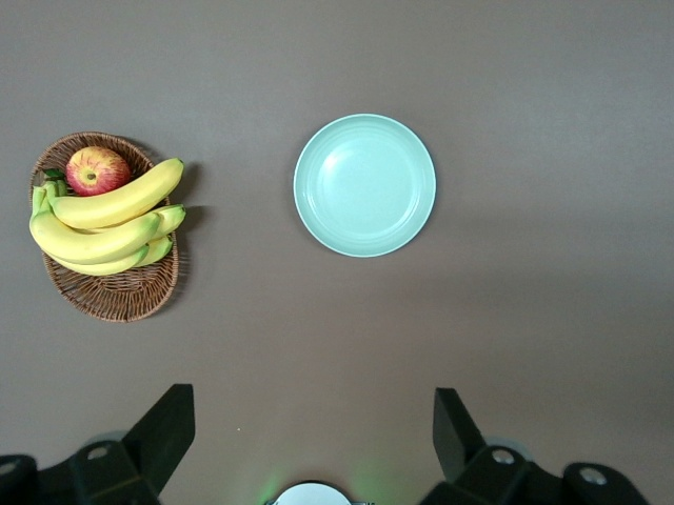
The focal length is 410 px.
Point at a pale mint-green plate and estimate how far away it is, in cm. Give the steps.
Position in the image: (364, 185)
Edge pixels: (293, 185), (436, 185)
Span in the image = 436 - 293 = 143 px
Physical span: about 20.0 cm
Depth = focal length * physical span / span in the image = 410 * 20.0 / 143 = 57.3 cm
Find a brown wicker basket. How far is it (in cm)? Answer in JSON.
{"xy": [116, 297], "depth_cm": 63.4}
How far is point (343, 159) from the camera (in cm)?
58.5
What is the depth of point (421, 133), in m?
0.577
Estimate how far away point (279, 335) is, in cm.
65.2
